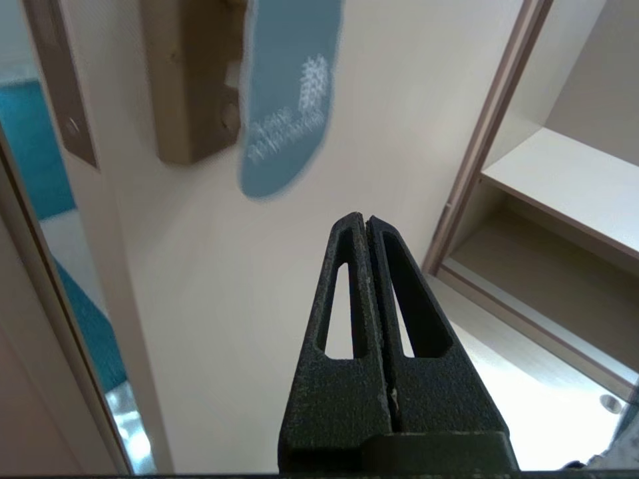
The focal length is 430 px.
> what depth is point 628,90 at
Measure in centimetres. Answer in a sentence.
Point 628,90 lies at roughly 122.0 cm from the camera.
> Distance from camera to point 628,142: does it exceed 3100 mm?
nope
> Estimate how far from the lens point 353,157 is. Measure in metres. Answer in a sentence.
The range from the camera to point 353,157 is 0.535 m.
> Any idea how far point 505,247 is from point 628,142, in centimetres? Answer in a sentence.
The Euclidean distance from point 505,247 to point 628,142 measures 46.2 cm.
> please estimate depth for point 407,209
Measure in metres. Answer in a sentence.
Point 407,209 appears at a camera distance of 0.836 m.
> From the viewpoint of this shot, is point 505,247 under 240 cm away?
yep
